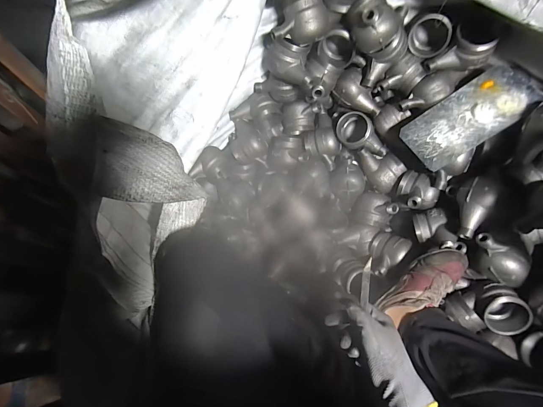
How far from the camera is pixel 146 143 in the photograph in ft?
1.151

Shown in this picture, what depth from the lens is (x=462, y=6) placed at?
54.4cm

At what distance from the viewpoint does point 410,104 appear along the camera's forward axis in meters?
0.641

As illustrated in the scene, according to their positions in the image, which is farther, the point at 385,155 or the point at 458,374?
the point at 385,155

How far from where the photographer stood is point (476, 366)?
41.3 centimetres

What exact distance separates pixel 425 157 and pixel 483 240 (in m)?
0.185

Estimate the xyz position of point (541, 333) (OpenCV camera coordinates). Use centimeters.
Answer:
(47.1, 22.7, 52.0)

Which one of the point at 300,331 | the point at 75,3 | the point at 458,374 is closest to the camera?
the point at 75,3

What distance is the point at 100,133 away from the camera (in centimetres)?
33.0

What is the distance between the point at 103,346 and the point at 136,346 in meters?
0.045

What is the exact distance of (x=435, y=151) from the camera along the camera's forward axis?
0.588 m

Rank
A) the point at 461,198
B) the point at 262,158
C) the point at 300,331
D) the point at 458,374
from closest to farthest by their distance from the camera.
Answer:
the point at 458,374
the point at 300,331
the point at 461,198
the point at 262,158

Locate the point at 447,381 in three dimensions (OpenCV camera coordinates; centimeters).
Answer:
(26.3, 26.5, 44.5)

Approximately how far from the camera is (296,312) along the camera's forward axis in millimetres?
528

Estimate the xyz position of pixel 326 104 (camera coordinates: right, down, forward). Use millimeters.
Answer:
(137, -246, 735)

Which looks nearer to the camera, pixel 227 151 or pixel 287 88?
pixel 287 88

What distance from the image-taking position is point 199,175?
78.5 cm

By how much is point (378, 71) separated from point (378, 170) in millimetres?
215

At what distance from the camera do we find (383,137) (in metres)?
0.728

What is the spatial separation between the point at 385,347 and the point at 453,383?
6.39 inches

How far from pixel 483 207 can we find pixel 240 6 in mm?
583

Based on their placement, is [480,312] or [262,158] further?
[262,158]

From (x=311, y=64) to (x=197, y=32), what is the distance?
243mm
